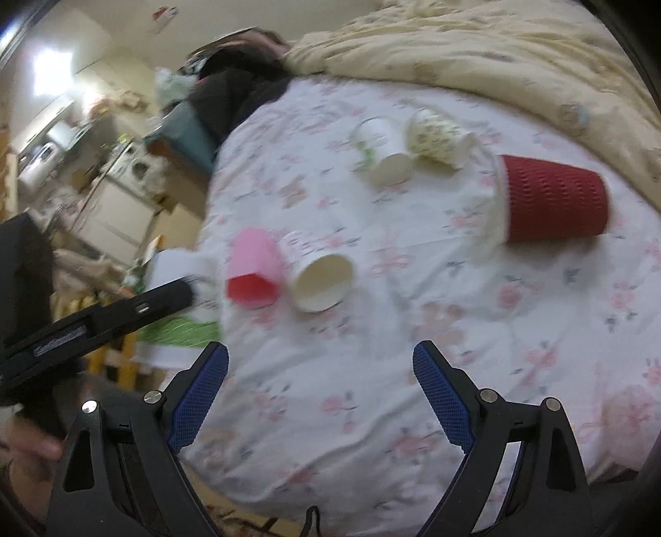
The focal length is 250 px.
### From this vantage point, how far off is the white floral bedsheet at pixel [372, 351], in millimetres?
231 mm

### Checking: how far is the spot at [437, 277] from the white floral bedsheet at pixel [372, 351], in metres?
0.10 m

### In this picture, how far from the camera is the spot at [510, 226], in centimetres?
16 cm

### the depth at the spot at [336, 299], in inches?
11 in

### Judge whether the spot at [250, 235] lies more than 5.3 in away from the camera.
Yes

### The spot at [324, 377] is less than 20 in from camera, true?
Yes

